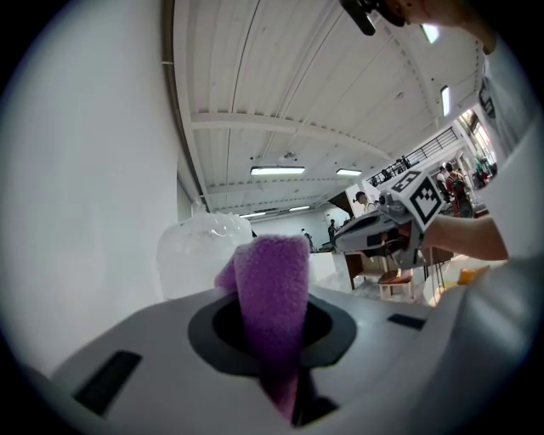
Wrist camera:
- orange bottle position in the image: can't see any orange bottle
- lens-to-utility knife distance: can't see any utility knife
- dist point (216, 183) to the cloth at (272, 306): 304.7 cm
